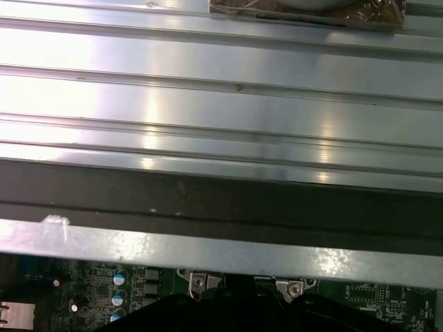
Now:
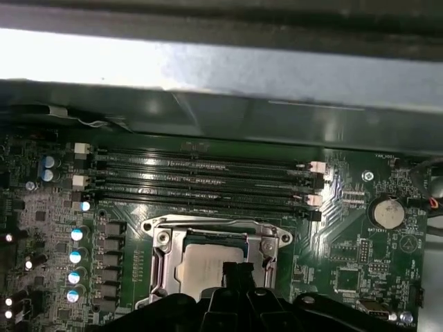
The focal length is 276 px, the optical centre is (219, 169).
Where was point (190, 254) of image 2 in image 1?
hidden
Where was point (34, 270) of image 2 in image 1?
[77, 312]
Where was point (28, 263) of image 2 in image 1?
[73, 307]
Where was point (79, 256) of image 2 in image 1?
[120, 300]
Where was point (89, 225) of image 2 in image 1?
[129, 269]
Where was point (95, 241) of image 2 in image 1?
[134, 284]
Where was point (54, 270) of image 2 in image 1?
[95, 311]
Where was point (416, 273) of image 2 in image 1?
[429, 313]
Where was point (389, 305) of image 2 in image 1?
out of view
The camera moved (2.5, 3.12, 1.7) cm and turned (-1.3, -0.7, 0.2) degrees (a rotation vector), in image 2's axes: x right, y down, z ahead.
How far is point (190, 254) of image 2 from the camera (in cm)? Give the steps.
Same point in image 1: hidden, so can't triangulate
Estimated depth ≈ 17.9 cm
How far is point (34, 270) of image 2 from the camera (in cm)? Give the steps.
Same point in image 1: (77, 312)
Lens distortion: small
With the camera's turn undone = (77, 312) rotated by (1.3, 0.7, -0.2) degrees = (83, 304)
Disparity in x = 83 − 34 = 49 px
Pixels from centre = 83 − 219 = -136 px
Depth = (focal length × move right − pixels from centre × move ahead) / disparity = (276 × 2.5 − (-136) × 1.7) / 49 = (690 − (-231.2)) / 49 = 921.2 / 49 = 18.8 cm
